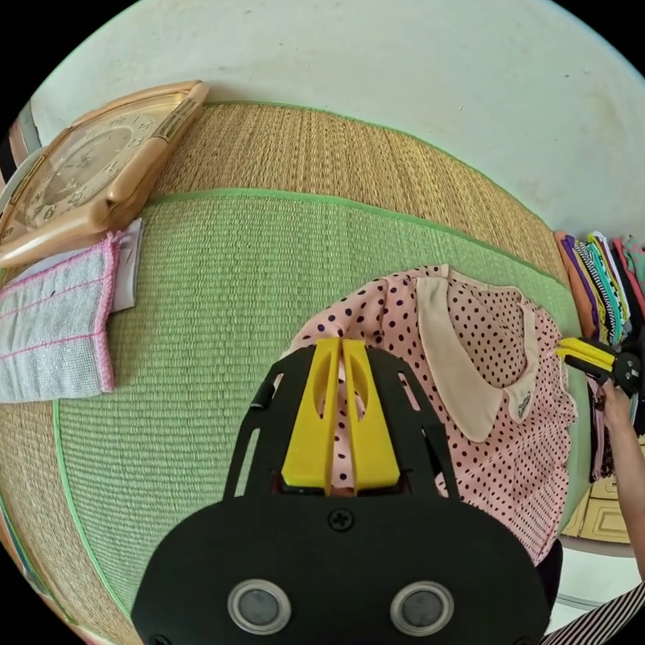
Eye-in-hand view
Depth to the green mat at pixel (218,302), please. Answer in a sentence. The green mat at pixel (218,302) sits about 23.1 cm away.
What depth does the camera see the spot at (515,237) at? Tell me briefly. Depth: 45.3 cm.
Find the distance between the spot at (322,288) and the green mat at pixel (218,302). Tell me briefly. Roughly 11.8 cm.
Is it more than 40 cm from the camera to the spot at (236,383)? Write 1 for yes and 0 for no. 0
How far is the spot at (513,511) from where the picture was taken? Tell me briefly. Estimated at 20.9 cm.
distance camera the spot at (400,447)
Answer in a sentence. It's about 6.4 cm away.
